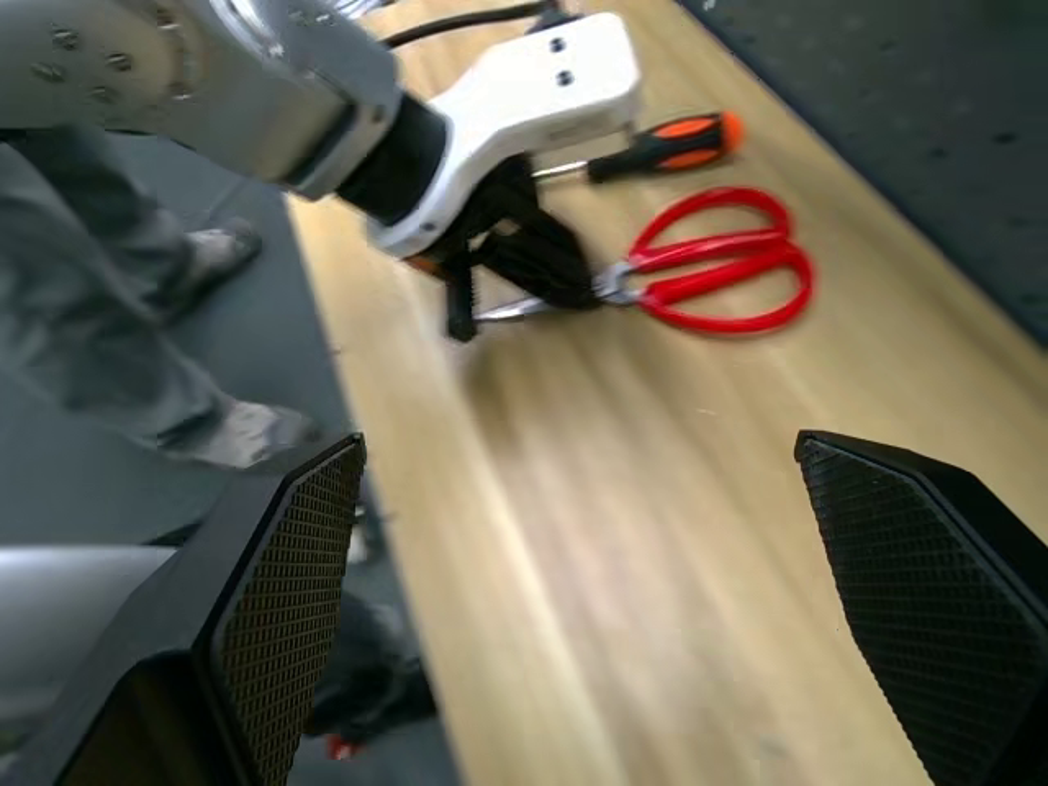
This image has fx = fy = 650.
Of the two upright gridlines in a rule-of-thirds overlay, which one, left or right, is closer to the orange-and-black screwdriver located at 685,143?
Right
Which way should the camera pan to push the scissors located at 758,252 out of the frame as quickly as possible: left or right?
Left
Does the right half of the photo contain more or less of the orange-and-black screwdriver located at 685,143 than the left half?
More
